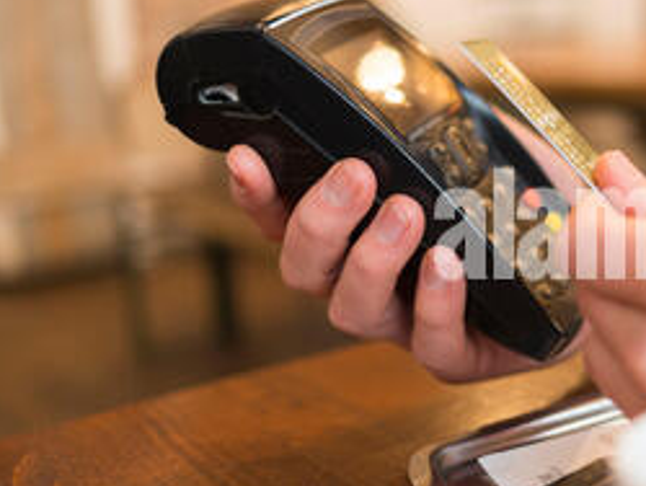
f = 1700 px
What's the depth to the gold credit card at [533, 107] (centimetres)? It's about 56.9cm away.
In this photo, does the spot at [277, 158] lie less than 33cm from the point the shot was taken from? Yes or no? No
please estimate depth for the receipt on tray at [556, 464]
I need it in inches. 24.0in or so.
